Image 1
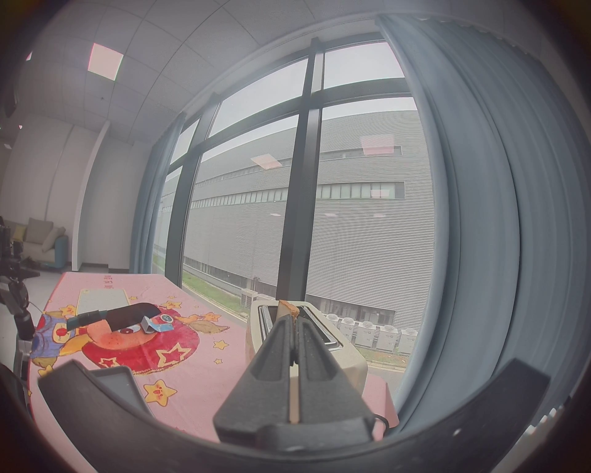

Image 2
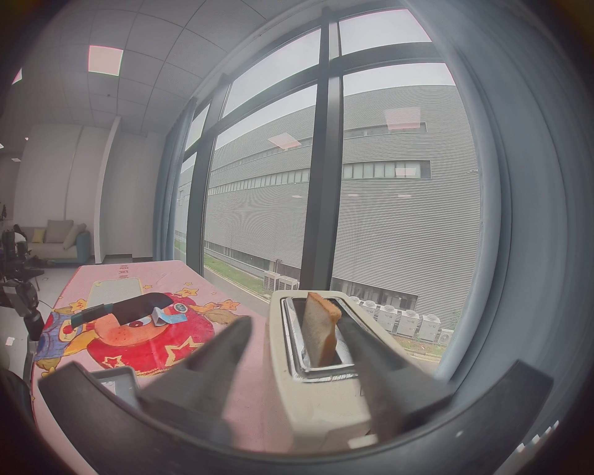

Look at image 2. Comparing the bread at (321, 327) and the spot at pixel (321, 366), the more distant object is the bread at (321, 327).
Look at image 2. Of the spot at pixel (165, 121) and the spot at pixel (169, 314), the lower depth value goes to the spot at pixel (169, 314).
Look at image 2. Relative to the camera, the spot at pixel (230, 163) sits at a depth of 127.0 centimeters.
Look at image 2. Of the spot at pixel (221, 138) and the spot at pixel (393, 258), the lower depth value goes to the spot at pixel (393, 258).
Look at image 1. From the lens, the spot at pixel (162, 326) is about 33.6 centimeters away.
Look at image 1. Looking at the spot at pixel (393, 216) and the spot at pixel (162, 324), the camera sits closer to the spot at pixel (162, 324).
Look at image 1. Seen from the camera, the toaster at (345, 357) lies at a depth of 14.8 centimeters.
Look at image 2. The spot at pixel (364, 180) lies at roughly 61.9 centimeters from the camera.
